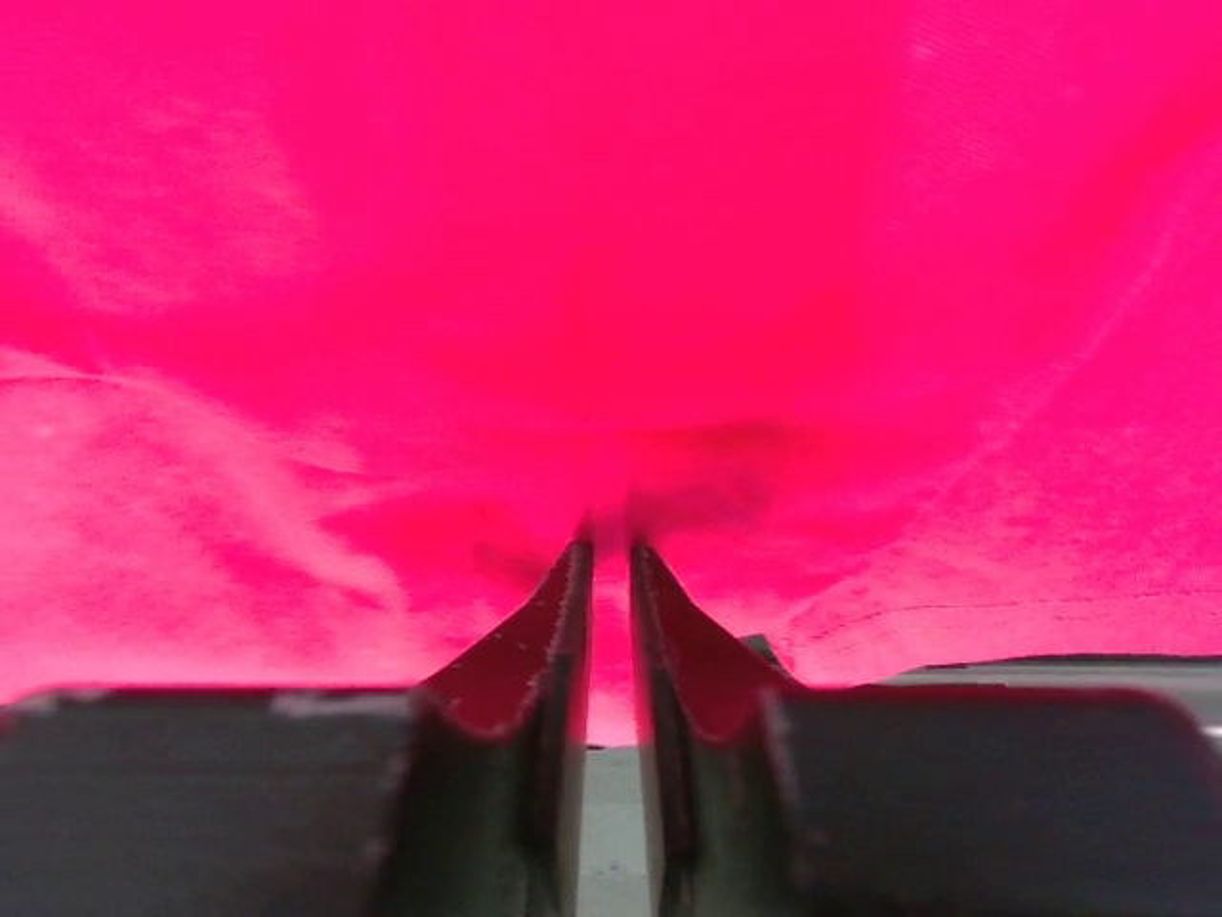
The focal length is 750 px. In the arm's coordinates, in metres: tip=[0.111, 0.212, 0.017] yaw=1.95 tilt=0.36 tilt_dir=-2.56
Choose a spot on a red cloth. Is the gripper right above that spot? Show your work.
Red cloth: at (829, 291)
Where the gripper would land: (612, 547)
Offset right in the picture ≈ 0.038 m
Offset up in the picture ≈ 0.054 m
Picture right, in the arm's axes = (cos(yaw), sin(yaw)) = (cos(1.95), sin(1.95)) = (-0.370, 0.929)
Picture up, in the arm's axes = (-sin(yaw), cos(yaw)) = (-0.929, -0.370)
Move = offset right * picture right + offset up * picture up = 0.038 * (-0.370, 0.929) + 0.054 * (-0.929, -0.370) = (-0.064, 0.015) m
New position = tip + move = (0.111, 0.212) + (-0.064, 0.015) = (0.047, 0.227) m
Distance to move = sqrt((-0.064)^2 + 0.015^2) = 0.066 m
Lined up (within 0.02 m)? 0.066 >= 0.02, so no
